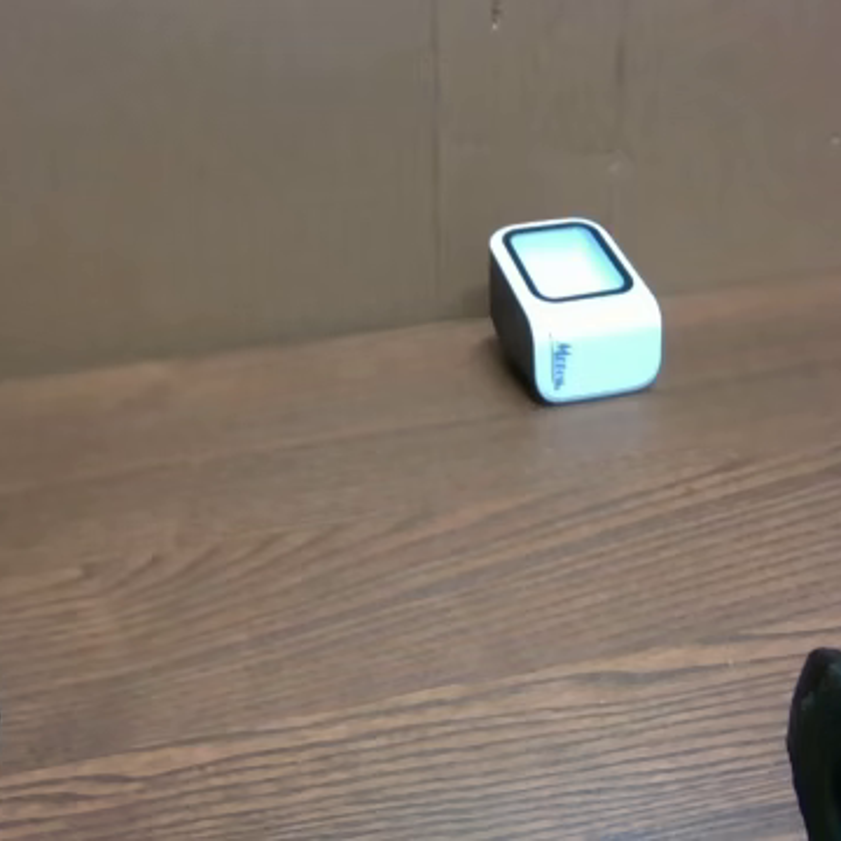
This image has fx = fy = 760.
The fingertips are 6.8 in off the tabletop.
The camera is 9.8 in above the tabletop.
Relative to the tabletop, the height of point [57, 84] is 8.2 in.
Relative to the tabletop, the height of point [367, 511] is 0.0 in.
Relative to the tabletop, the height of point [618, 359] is 1.1 in.
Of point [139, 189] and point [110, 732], point [139, 189] is higher.
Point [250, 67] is 8.2 in above the tabletop.
